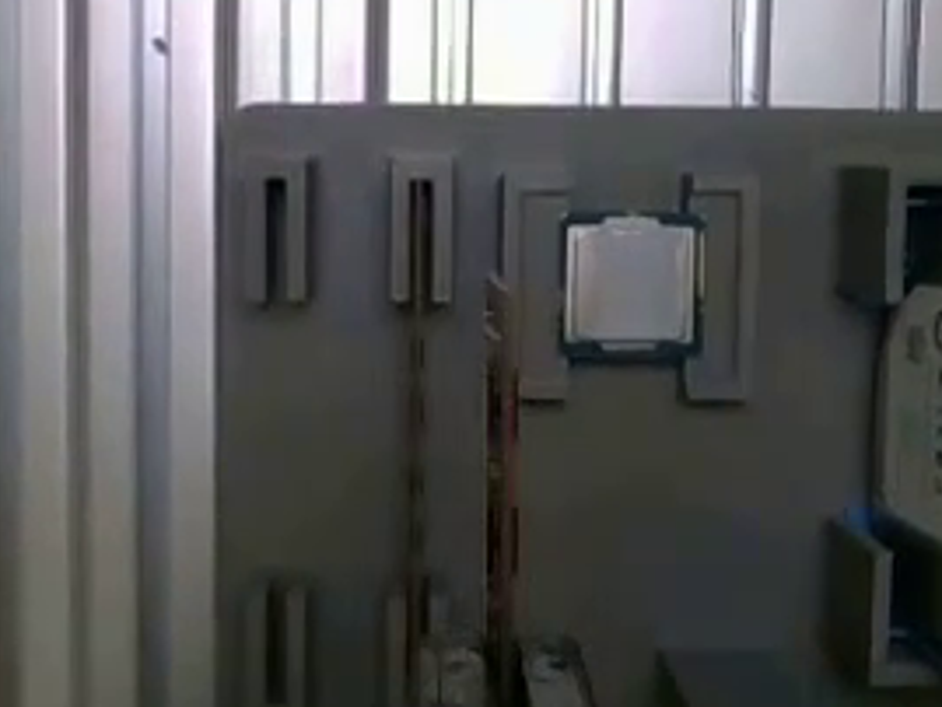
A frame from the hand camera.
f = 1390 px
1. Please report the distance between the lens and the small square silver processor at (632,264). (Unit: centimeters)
It's roughly 34.9 cm from the lens.
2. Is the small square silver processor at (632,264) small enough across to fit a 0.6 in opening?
no
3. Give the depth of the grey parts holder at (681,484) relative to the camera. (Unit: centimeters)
Around 36.4 cm.
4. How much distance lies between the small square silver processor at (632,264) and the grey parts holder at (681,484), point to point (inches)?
roughly 2.4 in
